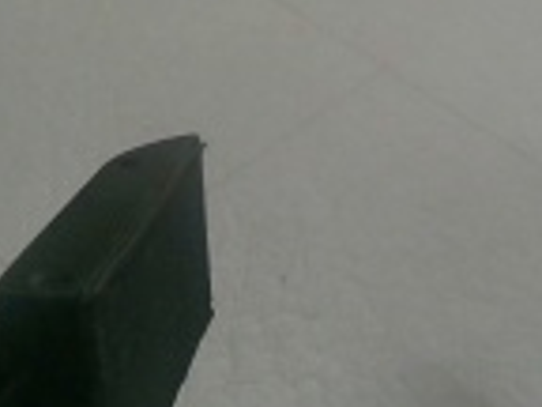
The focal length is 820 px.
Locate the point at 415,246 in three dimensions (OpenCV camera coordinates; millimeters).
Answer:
(28, 8, 158)

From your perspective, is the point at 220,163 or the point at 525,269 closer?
the point at 525,269

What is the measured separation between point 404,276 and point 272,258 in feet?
0.083

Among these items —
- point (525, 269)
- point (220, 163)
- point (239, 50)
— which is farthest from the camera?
point (239, 50)

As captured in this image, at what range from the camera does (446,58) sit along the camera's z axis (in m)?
0.193

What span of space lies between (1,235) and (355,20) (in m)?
0.097

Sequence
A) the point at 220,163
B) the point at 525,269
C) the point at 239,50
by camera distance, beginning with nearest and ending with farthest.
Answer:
the point at 525,269 < the point at 220,163 < the point at 239,50

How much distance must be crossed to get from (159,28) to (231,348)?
92 mm

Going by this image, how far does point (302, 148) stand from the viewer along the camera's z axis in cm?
17.6

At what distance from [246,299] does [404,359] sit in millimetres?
31

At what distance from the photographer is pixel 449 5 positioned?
0.677ft

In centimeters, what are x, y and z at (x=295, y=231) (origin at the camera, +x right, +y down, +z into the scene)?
(0.5, 0.5, 16.2)

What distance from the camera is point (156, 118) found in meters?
0.184

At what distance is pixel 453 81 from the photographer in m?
0.188

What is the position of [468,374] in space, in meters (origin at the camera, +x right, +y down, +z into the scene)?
(0.034, 0.030, 0.140)

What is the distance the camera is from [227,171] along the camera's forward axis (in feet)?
0.567

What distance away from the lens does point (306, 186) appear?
0.554 ft

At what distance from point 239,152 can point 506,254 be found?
0.060m

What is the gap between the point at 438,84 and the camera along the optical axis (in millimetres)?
187

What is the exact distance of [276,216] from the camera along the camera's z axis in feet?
0.540

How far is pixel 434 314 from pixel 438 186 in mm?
31

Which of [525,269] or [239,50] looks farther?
[239,50]
